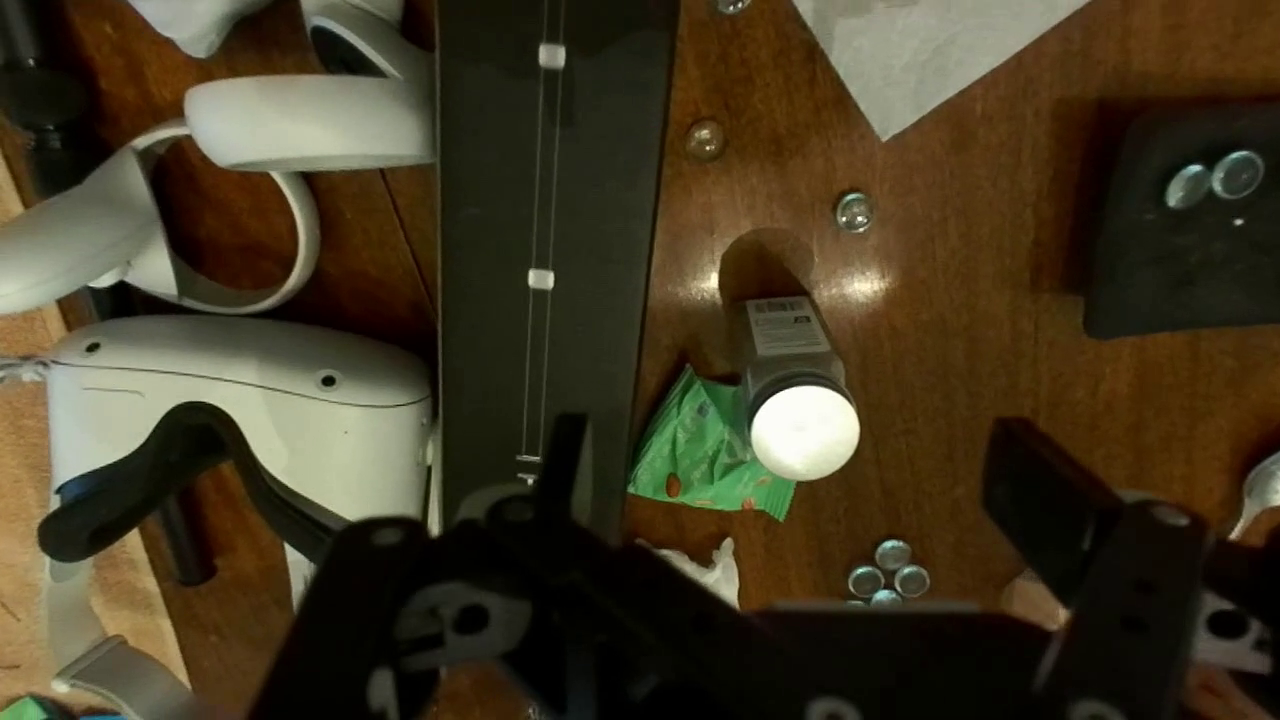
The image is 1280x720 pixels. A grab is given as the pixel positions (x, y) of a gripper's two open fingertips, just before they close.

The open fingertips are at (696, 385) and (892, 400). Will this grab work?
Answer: Yes

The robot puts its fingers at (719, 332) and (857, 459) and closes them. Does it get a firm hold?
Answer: Yes

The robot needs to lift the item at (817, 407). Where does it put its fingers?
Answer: [[718, 399], [869, 397]]

